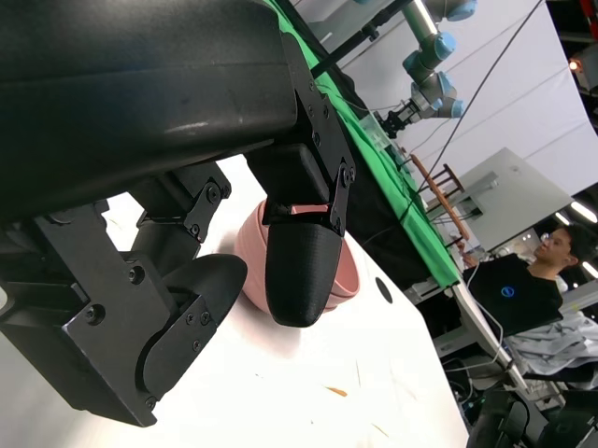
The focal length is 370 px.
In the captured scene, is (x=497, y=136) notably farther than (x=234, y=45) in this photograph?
Yes

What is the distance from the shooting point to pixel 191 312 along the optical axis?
4.05 inches

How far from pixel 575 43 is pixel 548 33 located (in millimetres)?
2324

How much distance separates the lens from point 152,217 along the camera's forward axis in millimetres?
135

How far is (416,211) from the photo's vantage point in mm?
1230

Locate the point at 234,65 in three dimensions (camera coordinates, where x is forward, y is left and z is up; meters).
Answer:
(0.078, 0.015, 0.033)

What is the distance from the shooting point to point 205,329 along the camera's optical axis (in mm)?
109

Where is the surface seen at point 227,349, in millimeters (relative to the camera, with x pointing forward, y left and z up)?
(276, 57, -94)

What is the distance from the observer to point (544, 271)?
157.5 cm

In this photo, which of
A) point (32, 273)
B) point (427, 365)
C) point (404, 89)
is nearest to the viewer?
point (32, 273)

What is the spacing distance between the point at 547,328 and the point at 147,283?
1.91 metres

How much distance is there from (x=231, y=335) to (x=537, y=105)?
2531mm

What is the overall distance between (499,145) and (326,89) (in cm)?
180.1

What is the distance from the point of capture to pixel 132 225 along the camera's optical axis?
269mm

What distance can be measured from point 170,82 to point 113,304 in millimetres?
49

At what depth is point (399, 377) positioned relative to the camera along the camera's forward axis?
53.3cm

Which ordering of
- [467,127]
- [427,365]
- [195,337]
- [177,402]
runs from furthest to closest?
[467,127], [427,365], [177,402], [195,337]

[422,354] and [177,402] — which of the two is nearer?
[177,402]

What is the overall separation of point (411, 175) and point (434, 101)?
386 mm

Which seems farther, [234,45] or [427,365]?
[427,365]

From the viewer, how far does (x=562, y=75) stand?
2.12 metres

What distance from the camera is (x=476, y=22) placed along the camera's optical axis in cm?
197.4

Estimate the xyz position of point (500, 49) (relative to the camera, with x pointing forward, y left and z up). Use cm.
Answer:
(204.3, -109.3, 97.2)
